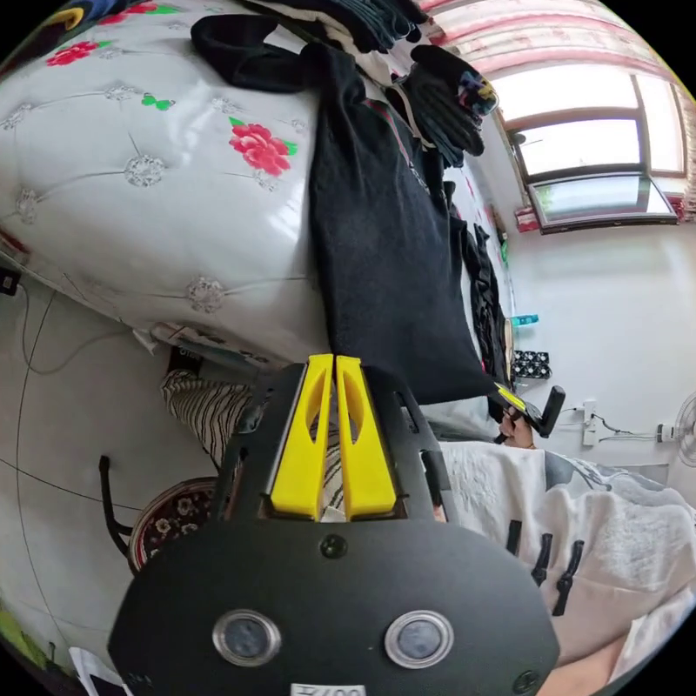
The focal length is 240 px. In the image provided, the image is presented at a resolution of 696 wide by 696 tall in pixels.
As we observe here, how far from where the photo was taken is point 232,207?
0.516 ft

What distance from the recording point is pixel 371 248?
10.68 inches

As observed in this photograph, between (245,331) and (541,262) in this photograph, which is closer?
(245,331)

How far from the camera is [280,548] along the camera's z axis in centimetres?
4.3

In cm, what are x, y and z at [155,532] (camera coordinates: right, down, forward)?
(-30.8, 29.5, 24.4)

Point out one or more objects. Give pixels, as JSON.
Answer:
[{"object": "collar", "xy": [239, 55]}]

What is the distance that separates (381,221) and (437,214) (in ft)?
0.770

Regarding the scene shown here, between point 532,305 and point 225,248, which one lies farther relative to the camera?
point 532,305

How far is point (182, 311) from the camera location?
159 mm

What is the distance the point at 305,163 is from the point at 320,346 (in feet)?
0.658

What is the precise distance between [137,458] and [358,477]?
716 mm

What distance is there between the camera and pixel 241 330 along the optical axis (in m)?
0.186

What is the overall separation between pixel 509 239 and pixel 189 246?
2.381 metres

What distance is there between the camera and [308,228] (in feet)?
0.692

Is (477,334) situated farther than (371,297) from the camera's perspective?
Yes

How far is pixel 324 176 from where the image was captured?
228 millimetres

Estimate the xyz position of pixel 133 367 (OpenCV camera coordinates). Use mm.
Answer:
(-543, 45, 474)

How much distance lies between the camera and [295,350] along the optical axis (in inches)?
8.91
